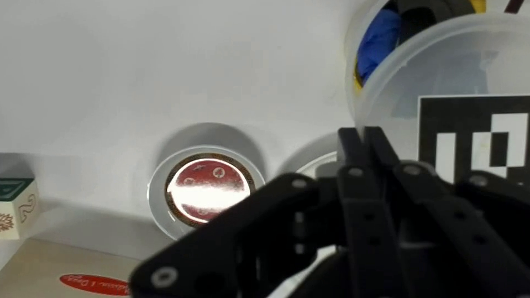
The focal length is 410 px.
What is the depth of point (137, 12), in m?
0.263
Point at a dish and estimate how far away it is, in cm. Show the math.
Location: (157, 198)
Endpoints: (152, 212), (241, 155)
Apparent size = √((241 − 152)² + (212 − 155)²) = 106 px
Actual size ≈ 7.9 cm
Distance = focal length × actual size ÷ apparent size = 410 × 7.9 ÷ 106 = 30.6 cm
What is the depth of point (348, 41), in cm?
27.9
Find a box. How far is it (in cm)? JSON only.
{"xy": [56, 267], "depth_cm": 29.1}
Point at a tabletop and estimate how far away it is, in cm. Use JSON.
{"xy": [126, 38], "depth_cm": 26.8}
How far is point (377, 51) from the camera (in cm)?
23.3
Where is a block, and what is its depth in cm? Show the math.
Location: (1, 206)
Endpoints: (2, 178), (2, 239)
Apparent size = 239 − 178 = 61 px
Actual size ≈ 4.2 cm
Distance = focal length × actual size ÷ apparent size = 410 × 4.2 ÷ 61 = 28.2 cm
